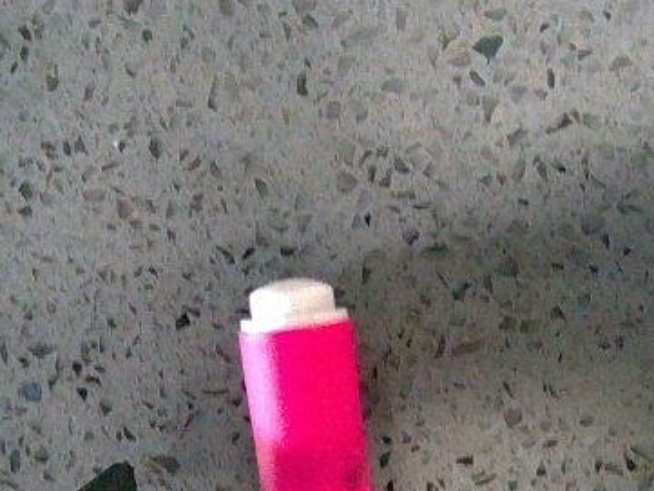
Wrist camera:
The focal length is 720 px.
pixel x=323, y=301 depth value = 103 millimeters
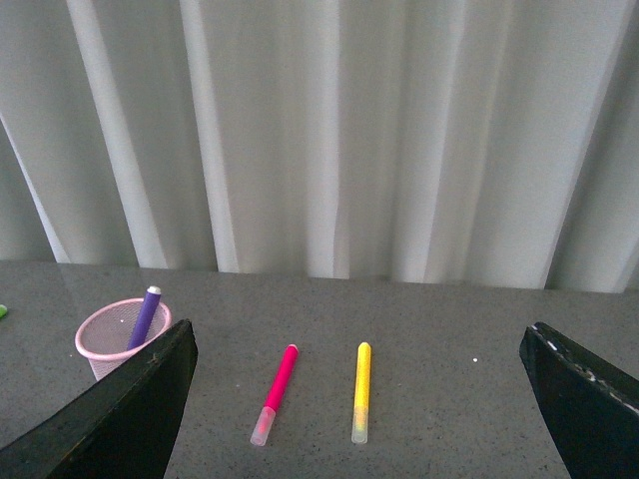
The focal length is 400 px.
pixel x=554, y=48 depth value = 475 millimeters
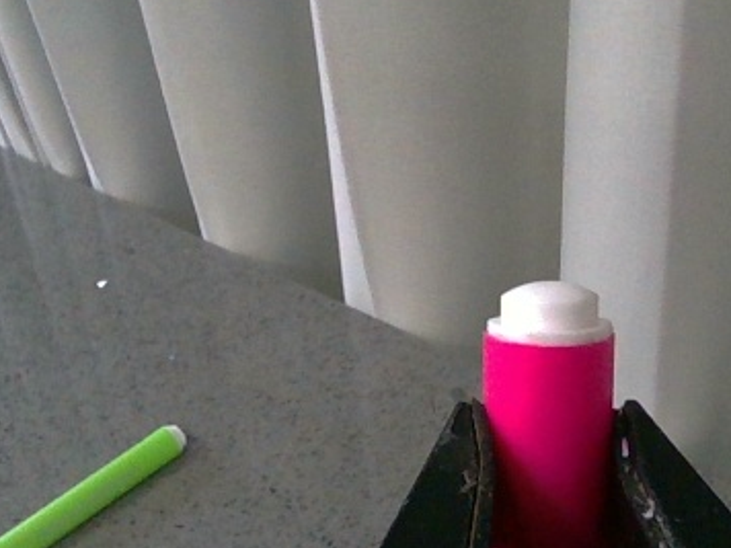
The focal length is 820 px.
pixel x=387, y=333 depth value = 492 millimeters
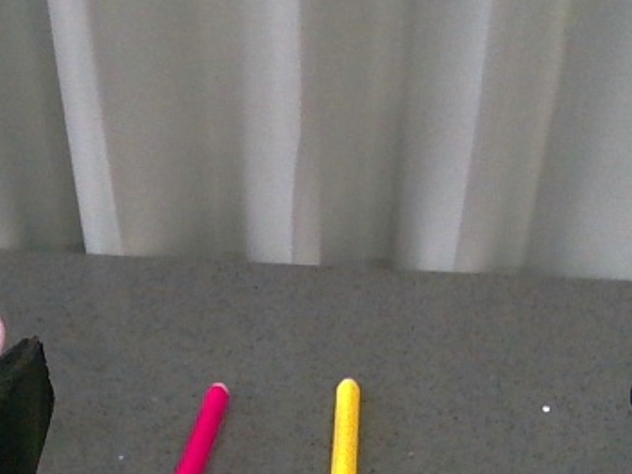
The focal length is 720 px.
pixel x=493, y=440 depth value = 477 millimeters
